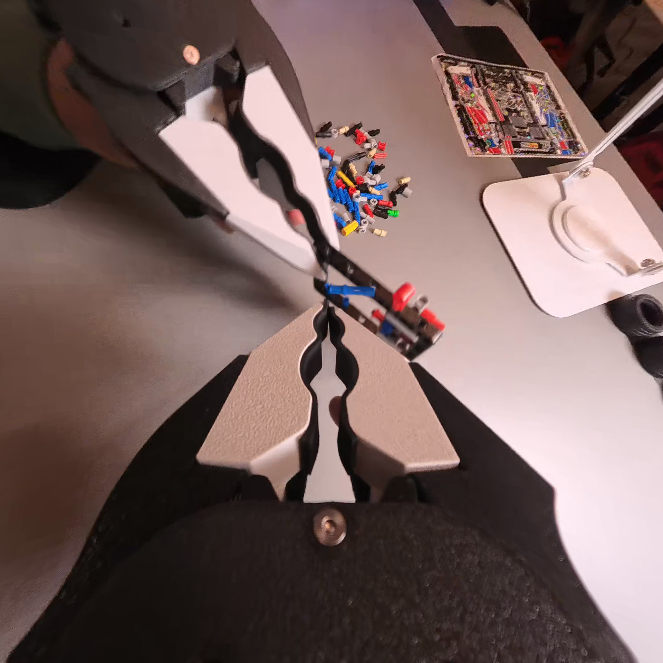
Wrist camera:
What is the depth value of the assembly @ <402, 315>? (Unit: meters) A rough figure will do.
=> about 0.15 m
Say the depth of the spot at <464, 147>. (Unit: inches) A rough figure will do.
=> about 13 in
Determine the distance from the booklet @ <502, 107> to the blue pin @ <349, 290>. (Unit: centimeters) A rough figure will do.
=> about 41 cm
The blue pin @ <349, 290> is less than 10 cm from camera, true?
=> no
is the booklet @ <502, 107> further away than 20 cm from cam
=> yes
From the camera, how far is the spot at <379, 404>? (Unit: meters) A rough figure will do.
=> about 0.08 m
